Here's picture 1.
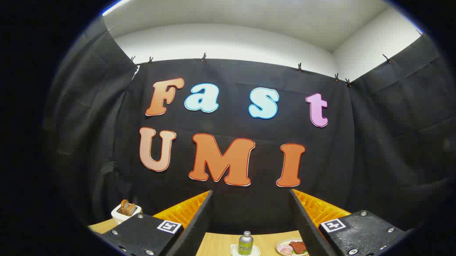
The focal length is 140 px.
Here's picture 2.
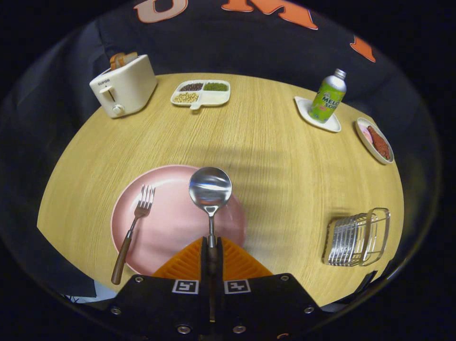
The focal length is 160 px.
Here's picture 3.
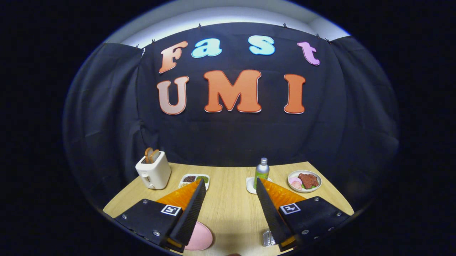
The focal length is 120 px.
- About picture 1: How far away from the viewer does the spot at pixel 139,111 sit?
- 883 mm.
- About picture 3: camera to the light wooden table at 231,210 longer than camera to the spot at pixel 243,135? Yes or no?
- No.
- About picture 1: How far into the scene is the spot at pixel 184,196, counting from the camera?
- 738 mm.
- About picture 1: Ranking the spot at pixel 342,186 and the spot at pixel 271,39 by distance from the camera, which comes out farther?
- The spot at pixel 271,39.
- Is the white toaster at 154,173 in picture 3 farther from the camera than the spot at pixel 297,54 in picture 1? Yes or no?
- No.
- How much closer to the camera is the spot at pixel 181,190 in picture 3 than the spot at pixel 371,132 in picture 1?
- 471 mm.
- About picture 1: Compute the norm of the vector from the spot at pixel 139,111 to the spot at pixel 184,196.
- 701 mm.
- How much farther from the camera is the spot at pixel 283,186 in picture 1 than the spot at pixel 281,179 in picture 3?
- 162 mm.
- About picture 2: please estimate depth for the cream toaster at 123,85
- 256 mm.
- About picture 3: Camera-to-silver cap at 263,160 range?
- 451 mm.
